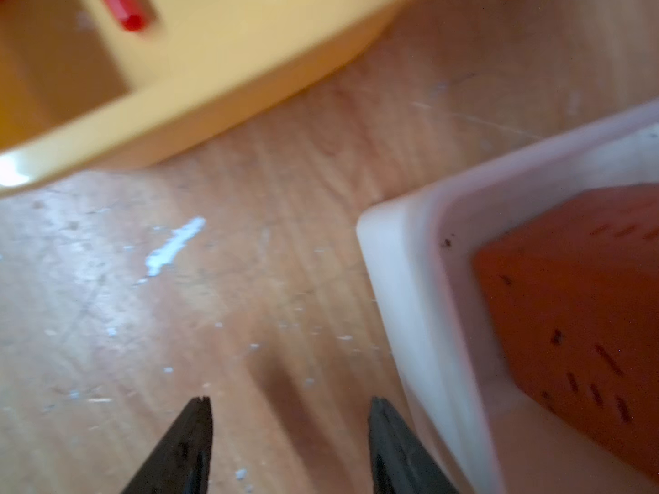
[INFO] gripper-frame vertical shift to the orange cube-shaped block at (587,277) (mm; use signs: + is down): -47
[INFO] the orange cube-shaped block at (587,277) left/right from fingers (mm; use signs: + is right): 72
